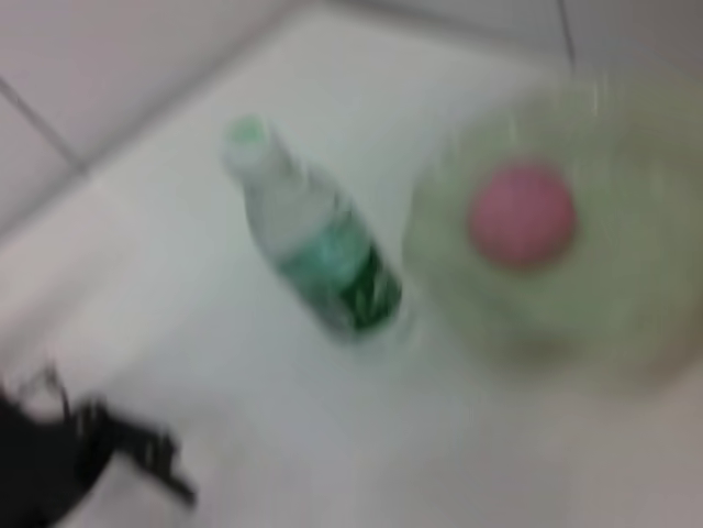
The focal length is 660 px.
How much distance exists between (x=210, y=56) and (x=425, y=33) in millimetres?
269

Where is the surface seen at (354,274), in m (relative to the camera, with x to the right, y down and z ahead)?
(-0.003, 0.005, 0.375)

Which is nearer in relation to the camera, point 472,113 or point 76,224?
point 472,113

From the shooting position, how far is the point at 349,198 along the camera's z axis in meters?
0.560

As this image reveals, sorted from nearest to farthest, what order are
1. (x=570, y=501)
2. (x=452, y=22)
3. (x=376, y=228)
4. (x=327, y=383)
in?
(x=570, y=501) < (x=327, y=383) < (x=376, y=228) < (x=452, y=22)

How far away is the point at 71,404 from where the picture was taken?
52.1 centimetres

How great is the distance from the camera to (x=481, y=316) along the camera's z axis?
1.274ft

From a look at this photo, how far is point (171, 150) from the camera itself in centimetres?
73.1

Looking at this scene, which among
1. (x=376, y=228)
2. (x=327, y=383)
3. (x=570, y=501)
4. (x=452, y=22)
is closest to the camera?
(x=570, y=501)

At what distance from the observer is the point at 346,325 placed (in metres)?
0.396

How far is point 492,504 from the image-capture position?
0.349 metres

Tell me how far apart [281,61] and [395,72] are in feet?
0.568

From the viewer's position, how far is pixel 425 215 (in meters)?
0.434

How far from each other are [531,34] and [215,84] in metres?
0.392

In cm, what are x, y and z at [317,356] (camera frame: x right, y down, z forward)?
(-2.8, 6.3, 45.9)

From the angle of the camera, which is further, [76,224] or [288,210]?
[76,224]

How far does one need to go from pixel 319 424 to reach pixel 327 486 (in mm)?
43

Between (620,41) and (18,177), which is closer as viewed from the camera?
(620,41)

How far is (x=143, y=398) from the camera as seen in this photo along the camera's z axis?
498mm

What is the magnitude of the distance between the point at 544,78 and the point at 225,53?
41.2cm

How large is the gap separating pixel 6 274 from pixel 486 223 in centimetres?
52.0

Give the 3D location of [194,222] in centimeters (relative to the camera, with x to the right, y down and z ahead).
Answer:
(-15.3, -3.9, 62.3)

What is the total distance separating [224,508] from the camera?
410 millimetres
